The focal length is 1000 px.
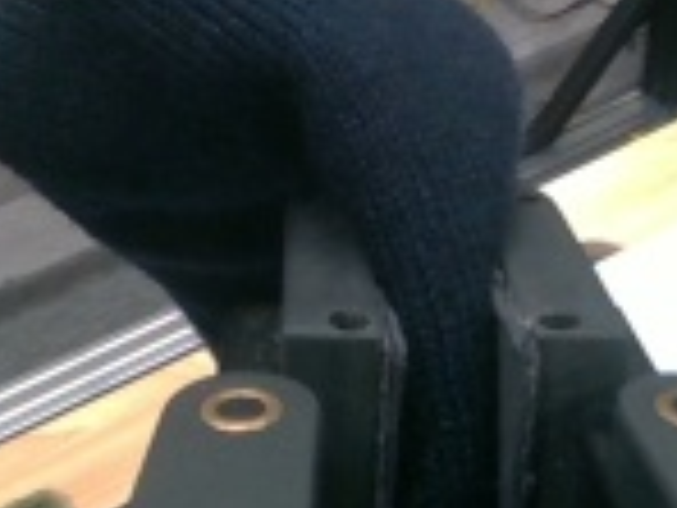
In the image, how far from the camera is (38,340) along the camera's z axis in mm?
1484

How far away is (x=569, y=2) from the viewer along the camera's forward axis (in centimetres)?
200.8

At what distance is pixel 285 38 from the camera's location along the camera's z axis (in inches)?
3.67

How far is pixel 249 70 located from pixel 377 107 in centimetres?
1.3

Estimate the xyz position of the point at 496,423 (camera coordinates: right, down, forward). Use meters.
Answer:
(0.014, 0.015, 0.089)

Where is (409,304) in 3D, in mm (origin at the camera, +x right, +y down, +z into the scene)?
(6, 4, 89)

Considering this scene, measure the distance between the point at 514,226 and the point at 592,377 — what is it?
0.02 m

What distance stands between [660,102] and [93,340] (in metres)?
1.07

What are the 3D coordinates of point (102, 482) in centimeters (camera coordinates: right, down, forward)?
(-13.2, 12.8, 56.1)

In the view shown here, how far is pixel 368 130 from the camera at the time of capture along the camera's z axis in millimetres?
92

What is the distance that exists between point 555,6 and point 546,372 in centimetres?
202.3

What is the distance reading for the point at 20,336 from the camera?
149.8 cm

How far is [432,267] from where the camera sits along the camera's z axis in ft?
0.29

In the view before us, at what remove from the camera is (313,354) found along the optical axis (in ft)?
0.26

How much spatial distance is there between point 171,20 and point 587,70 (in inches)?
65.03

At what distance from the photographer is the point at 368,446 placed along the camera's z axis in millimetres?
82

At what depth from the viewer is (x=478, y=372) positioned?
0.09 m

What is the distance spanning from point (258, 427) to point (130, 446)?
20.94 inches
